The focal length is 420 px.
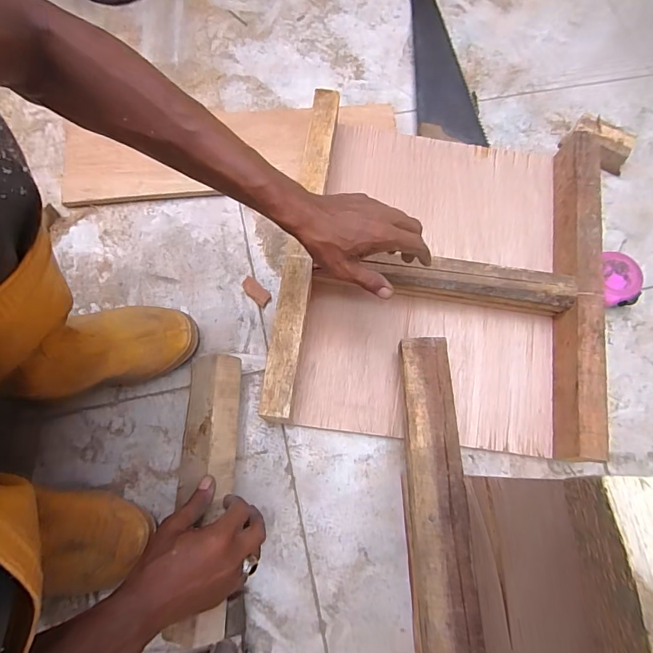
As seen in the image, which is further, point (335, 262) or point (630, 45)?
point (630, 45)

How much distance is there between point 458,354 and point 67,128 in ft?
2.341

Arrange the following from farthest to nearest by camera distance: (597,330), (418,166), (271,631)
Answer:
(418,166)
(597,330)
(271,631)

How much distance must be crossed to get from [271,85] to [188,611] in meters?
0.776

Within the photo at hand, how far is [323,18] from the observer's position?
79.2 centimetres

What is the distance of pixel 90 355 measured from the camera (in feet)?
1.615

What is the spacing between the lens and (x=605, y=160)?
0.687 m

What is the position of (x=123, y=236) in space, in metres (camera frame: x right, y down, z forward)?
(-0.307, -0.135, 0.628)

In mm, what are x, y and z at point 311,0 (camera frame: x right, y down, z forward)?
(-28, -633, 809)

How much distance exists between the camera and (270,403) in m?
0.478

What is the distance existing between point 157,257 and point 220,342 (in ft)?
0.548

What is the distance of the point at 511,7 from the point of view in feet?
2.717

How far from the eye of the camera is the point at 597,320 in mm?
521

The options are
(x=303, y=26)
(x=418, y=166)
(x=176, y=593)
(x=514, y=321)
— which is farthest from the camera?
(x=303, y=26)

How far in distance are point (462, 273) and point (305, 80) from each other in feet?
1.564

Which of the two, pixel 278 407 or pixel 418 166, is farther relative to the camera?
pixel 418 166

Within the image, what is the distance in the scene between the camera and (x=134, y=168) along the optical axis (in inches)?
25.45

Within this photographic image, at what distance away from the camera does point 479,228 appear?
611 mm

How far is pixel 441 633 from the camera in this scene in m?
0.411

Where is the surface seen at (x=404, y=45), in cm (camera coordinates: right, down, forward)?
(14.7, -52.6, 78.2)

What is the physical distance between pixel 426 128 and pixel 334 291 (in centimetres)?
33.3

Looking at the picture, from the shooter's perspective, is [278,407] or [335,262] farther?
[278,407]

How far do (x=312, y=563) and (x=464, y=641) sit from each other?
17.6cm
